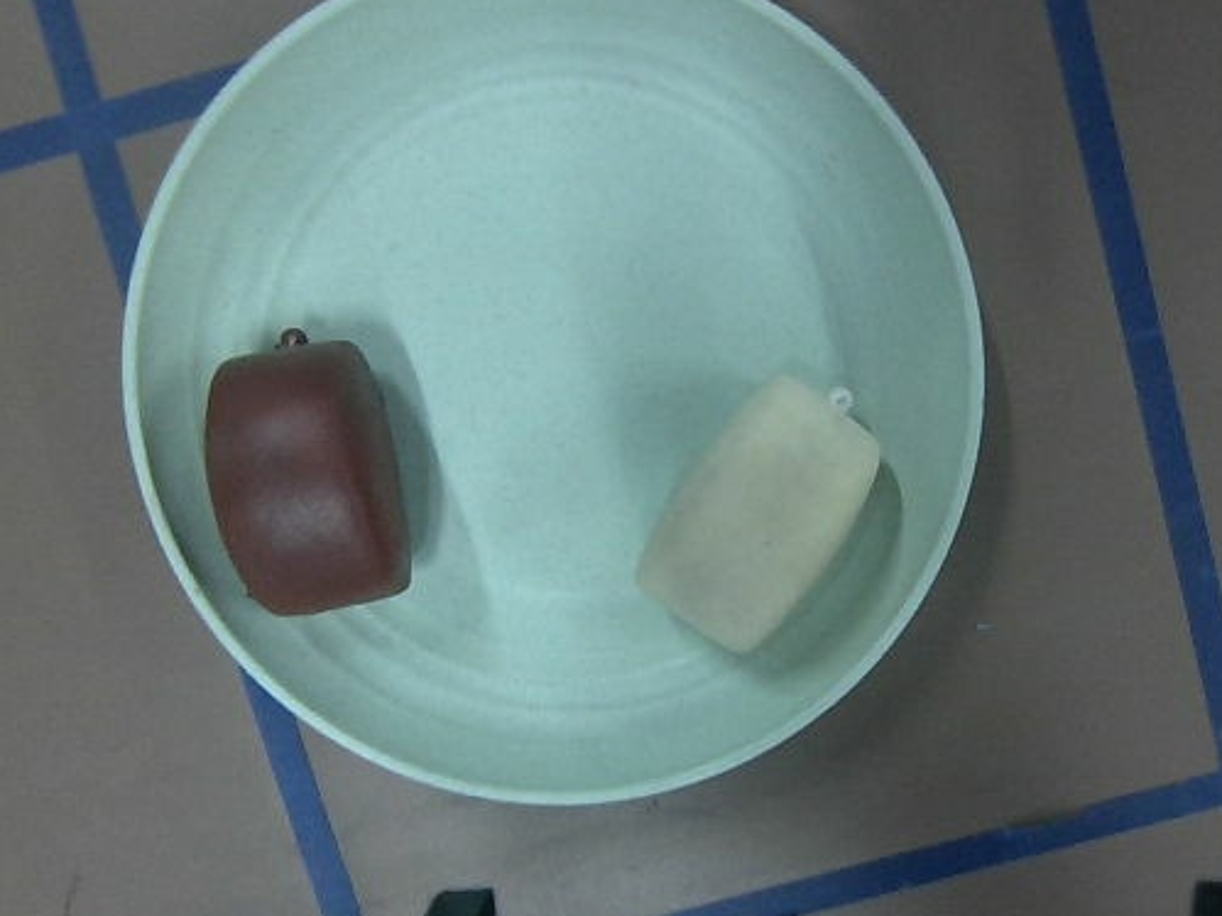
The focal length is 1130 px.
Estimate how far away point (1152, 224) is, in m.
0.283
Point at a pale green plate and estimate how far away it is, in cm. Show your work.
Pixel: (581, 184)
Edge pixels: (126, 372), (980, 372)
Span in the image = 980 - 126 = 854 px
Actual span ≈ 19.7 cm
Distance = focal length · actual span / span in the image = 1130 · 19.7 / 854 = 26.1 cm
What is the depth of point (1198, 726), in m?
0.298
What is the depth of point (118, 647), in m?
0.293
